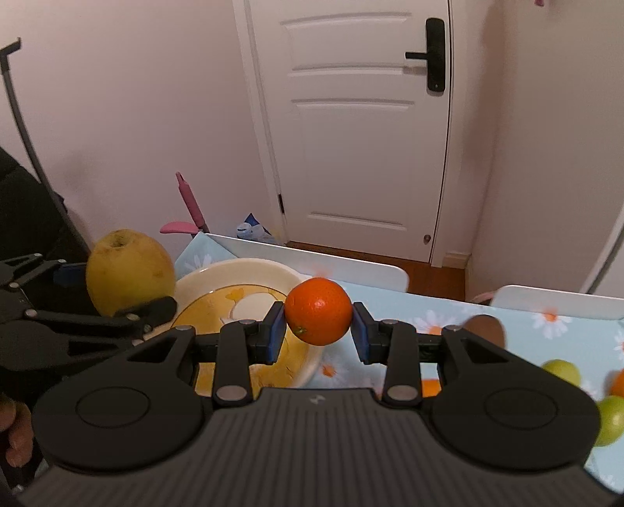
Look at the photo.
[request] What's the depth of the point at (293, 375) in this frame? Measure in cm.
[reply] roughly 25.1 centimetres
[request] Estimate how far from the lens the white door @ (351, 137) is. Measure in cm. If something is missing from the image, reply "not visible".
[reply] roughly 111.1 centimetres
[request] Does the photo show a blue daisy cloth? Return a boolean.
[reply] true
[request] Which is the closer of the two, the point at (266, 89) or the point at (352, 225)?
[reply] the point at (266, 89)
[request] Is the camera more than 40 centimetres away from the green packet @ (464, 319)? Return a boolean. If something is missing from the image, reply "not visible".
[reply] not visible
